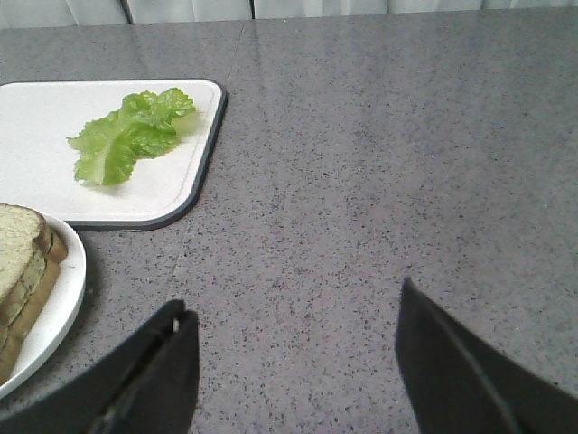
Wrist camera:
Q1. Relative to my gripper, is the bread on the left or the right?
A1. Left.

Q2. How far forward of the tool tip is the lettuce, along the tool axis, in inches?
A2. 13.9 inches.

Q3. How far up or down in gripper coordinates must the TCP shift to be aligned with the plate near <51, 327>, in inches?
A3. Down by 4.8 inches.

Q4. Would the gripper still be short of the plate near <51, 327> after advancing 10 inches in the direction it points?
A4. No.

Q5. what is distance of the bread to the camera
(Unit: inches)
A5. 12.9 inches.

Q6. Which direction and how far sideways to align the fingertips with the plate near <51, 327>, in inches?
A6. Left by 6.8 inches.

